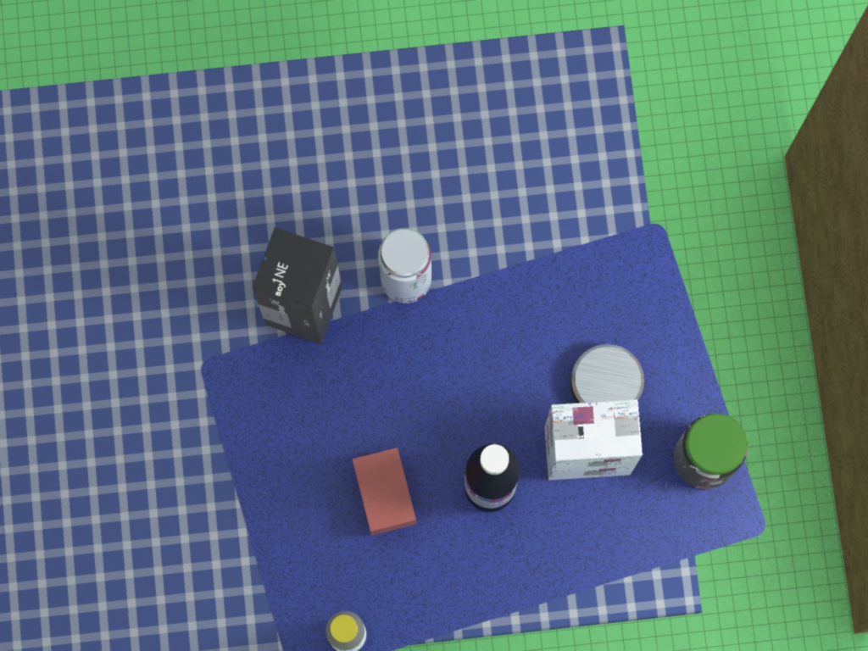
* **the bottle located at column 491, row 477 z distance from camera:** 2.45 m.
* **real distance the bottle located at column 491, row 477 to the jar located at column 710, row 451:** 0.26 m.
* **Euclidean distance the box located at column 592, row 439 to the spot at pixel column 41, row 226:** 0.73 m.
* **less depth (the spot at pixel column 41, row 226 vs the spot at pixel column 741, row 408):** The spot at pixel column 41, row 226.
